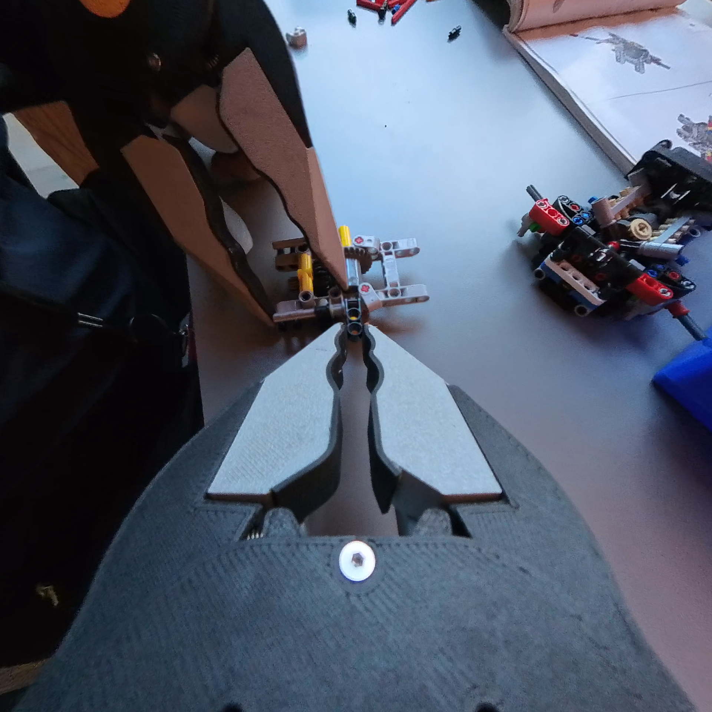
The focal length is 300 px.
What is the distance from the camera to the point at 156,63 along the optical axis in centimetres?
11.9

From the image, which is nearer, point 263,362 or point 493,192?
point 263,362

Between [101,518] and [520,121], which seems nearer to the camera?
[101,518]

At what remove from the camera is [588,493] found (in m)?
0.146

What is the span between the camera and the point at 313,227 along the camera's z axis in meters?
0.142

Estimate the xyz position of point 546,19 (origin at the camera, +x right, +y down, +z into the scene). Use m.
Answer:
(0.183, -0.323, 0.287)

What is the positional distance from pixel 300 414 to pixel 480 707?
6.2 cm

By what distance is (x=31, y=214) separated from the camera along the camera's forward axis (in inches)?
7.93

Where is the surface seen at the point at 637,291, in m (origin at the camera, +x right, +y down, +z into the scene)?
(0.151, -0.035, 0.160)

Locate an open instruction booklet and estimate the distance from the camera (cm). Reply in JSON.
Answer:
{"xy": [616, 69], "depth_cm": 26.7}

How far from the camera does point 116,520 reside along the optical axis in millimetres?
224

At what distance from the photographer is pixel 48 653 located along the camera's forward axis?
283mm

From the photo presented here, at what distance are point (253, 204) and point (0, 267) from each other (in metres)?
0.148

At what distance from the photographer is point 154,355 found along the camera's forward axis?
252 mm

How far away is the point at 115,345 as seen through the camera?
220 millimetres

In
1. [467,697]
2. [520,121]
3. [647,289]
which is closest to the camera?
[467,697]

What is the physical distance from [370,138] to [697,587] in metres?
0.331

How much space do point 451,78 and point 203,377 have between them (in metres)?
0.336
